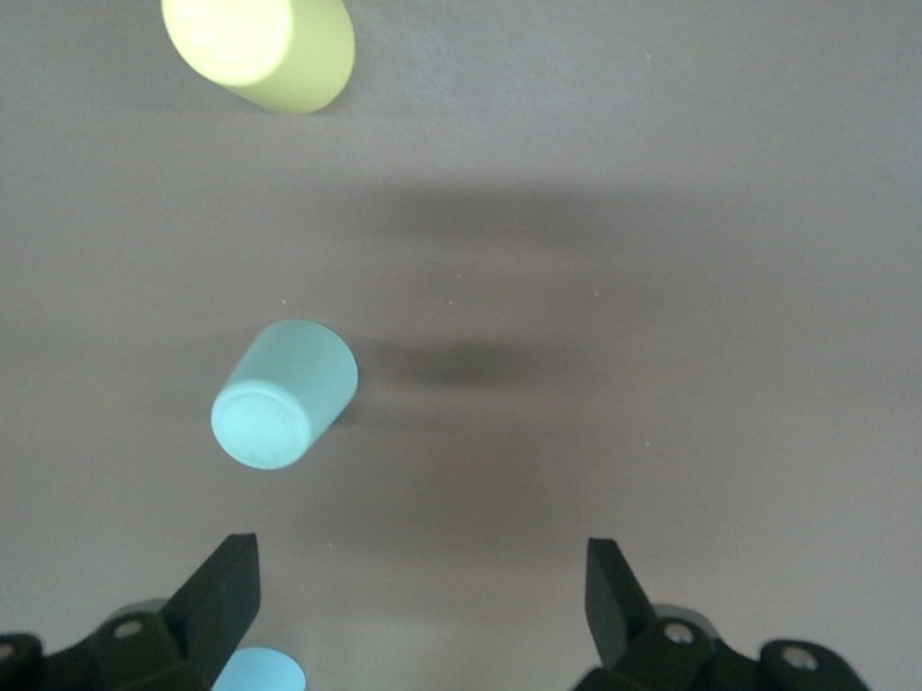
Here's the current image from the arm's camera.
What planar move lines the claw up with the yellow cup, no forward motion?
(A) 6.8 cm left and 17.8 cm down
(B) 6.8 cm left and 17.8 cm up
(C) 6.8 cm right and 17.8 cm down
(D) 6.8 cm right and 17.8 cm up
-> B
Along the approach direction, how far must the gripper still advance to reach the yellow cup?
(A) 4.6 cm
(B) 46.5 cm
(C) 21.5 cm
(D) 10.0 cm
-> D
